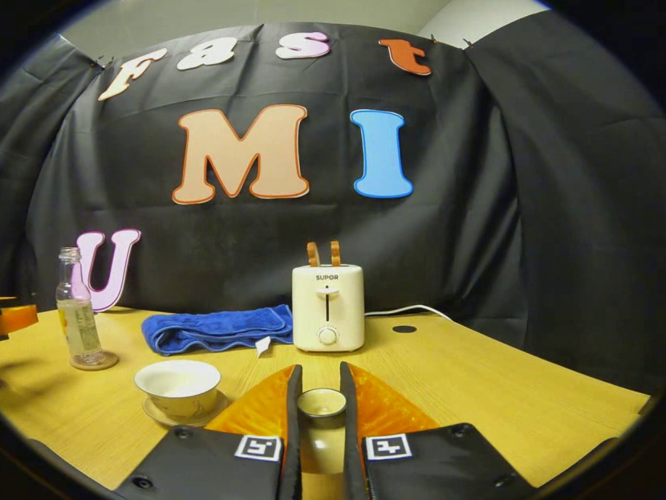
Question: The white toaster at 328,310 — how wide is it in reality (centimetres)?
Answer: I'd say 14.1 centimetres.

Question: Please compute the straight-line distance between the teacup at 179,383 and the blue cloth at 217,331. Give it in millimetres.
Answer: ~298 millimetres

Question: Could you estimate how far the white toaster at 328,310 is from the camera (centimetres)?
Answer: I'd estimate 48.0 centimetres.

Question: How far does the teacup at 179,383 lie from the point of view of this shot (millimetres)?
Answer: About 232 millimetres.

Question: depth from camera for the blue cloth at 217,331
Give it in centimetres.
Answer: About 52.1 centimetres.

